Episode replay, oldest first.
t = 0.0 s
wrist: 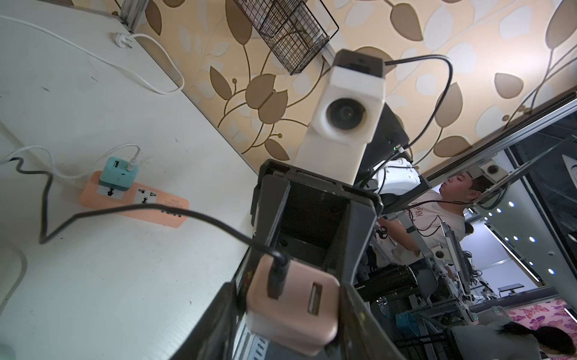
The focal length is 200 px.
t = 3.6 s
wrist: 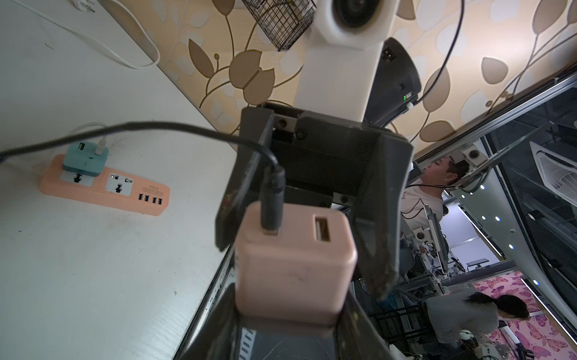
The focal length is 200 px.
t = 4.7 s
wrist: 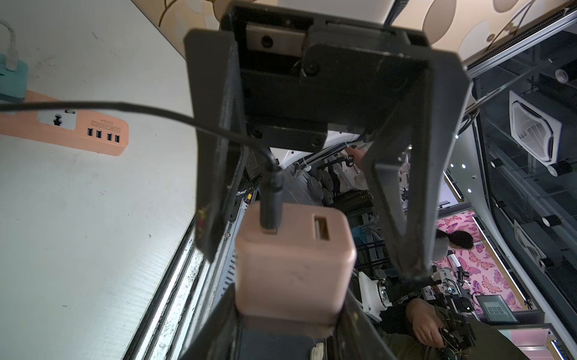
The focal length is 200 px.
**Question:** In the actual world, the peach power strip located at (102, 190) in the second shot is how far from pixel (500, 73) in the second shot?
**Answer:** ~36.7 inches

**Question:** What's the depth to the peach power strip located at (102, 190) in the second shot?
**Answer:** Its depth is about 12.2 inches.

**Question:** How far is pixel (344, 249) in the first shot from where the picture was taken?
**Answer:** The depth is 4.8 inches.

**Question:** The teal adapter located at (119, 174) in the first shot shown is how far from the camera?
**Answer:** That's 12.5 inches.

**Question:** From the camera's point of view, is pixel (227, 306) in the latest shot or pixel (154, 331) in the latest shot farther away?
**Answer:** Pixel (154, 331) in the latest shot is further away.

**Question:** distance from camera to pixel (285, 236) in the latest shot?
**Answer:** Maybe 2.8 inches.

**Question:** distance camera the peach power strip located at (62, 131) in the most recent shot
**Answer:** About 10.5 inches.

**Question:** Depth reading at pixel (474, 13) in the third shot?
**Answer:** Estimated at 19.5 inches.

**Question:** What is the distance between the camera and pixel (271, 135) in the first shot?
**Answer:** It's roughly 29.1 inches from the lens.

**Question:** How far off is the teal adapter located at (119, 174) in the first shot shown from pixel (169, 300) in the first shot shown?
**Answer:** Looks like 8.3 inches.

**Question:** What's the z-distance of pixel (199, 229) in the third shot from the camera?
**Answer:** Pixel (199, 229) in the third shot sits about 3.0 inches away.

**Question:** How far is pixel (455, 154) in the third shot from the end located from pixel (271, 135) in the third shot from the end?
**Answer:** It's about 23.6 inches.

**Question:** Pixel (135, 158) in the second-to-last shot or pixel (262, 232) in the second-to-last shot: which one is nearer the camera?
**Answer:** It looks like pixel (262, 232) in the second-to-last shot is nearer.

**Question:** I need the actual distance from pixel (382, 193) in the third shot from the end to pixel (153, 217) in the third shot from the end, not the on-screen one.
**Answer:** That's roughly 16.6 inches.

